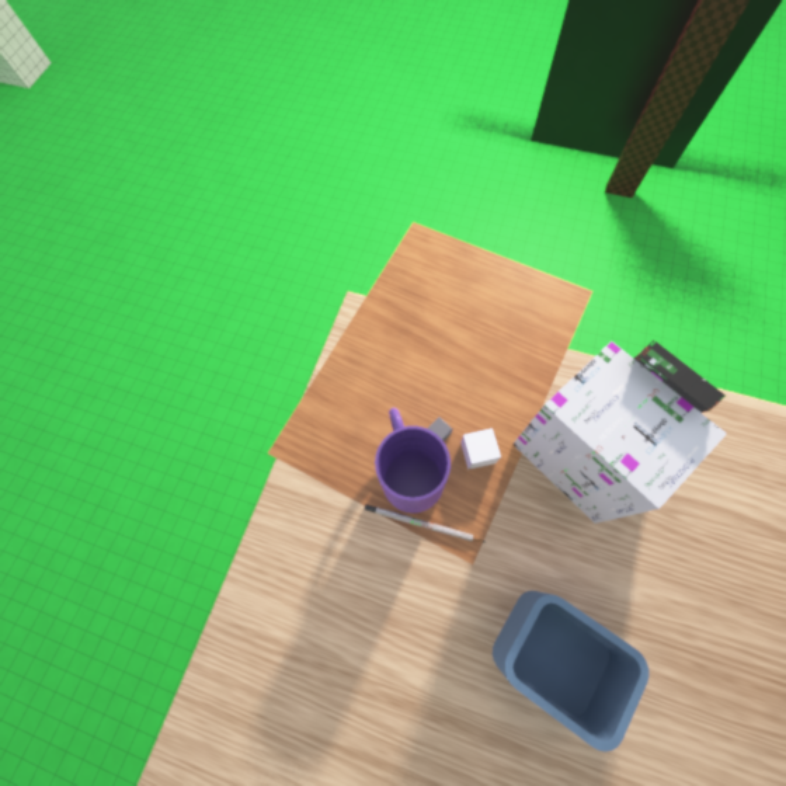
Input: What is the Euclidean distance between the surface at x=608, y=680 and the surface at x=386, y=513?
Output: 274 millimeters.
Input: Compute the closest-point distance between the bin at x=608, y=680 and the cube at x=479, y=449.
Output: 143 millimeters.
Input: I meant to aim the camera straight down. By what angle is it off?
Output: 21°.
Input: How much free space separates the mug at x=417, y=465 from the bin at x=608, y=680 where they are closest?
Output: 133 millimeters.
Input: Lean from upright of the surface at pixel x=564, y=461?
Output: 0°.
